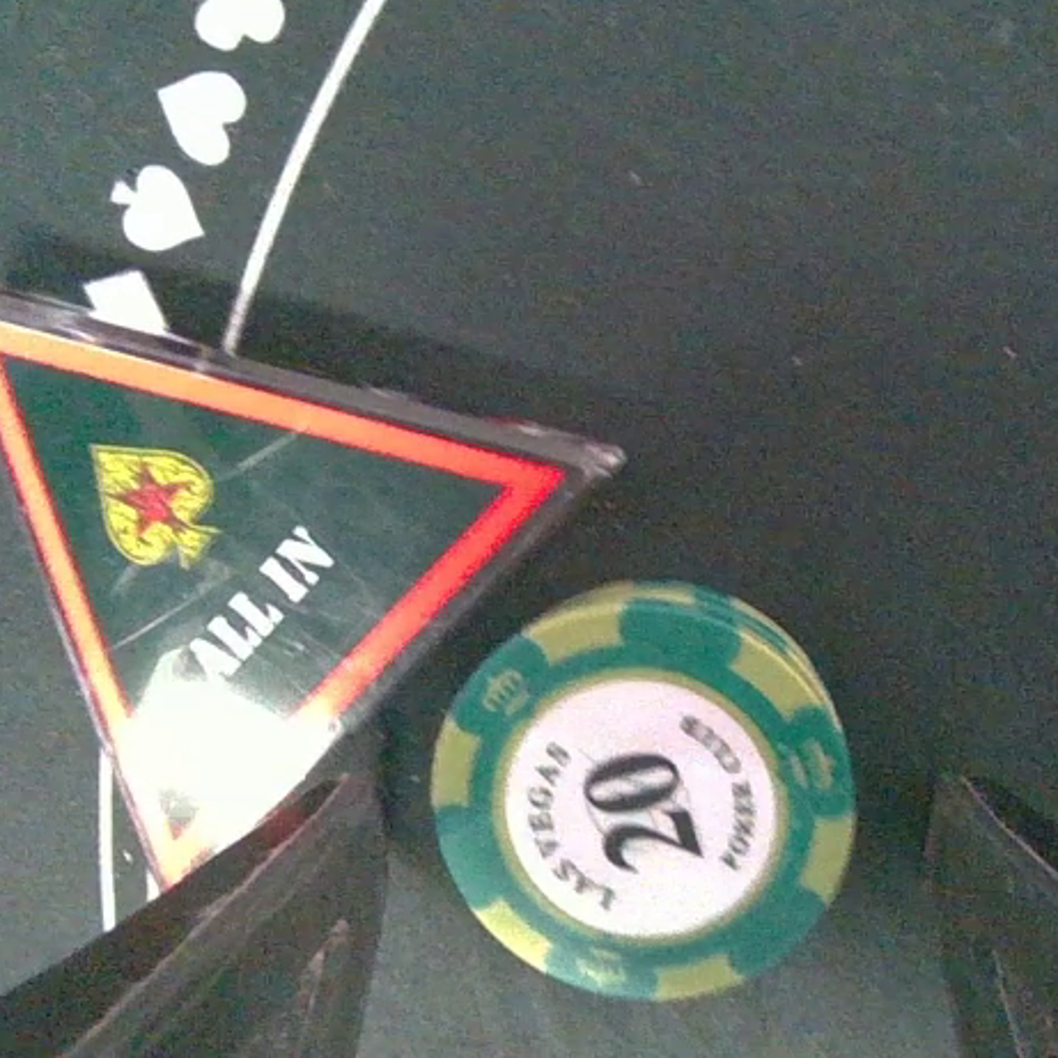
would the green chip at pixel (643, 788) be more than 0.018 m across yes
